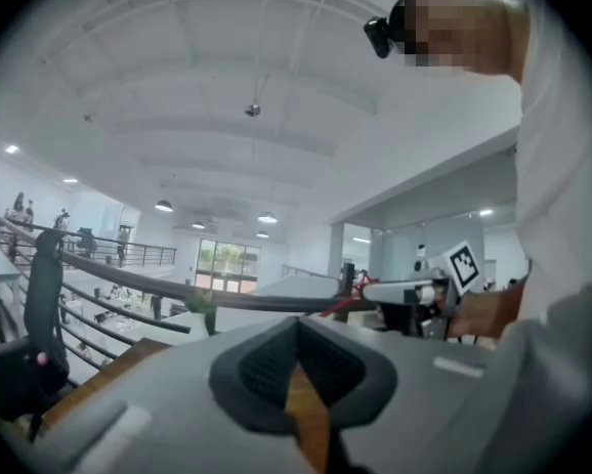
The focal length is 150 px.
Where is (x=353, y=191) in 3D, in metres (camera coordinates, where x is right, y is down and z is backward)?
(1.036, -0.810, -2.640)

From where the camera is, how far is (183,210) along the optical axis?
638.2 cm

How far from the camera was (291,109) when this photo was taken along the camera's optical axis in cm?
247.3

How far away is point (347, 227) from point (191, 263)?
7.327 m

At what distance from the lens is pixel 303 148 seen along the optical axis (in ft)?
11.290

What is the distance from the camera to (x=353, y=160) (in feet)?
8.900

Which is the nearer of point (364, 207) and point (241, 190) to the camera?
point (364, 207)

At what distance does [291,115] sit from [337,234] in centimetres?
295.8

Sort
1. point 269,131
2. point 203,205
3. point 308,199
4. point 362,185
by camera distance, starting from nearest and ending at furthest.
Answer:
point 362,185, point 269,131, point 308,199, point 203,205

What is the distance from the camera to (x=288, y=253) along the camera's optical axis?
305.26 inches

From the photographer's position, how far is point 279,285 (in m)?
2.406

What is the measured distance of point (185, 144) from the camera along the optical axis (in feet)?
10.913

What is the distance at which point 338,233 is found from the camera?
3.977 m

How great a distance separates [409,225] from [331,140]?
9.802ft

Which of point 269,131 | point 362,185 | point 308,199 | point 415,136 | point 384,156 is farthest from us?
point 308,199

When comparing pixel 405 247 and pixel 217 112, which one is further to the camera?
pixel 405 247

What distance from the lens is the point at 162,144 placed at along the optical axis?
123.11 inches

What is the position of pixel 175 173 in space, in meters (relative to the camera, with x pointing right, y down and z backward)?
(-4.223, -2.290, -4.406)

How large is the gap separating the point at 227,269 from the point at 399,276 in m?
7.106

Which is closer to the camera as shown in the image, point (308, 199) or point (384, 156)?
point (384, 156)

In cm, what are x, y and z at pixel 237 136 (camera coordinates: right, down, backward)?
(-138.3, -241.4, -319.3)

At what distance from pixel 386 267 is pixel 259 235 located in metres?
5.374

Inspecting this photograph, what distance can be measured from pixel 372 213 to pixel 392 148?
9.228ft
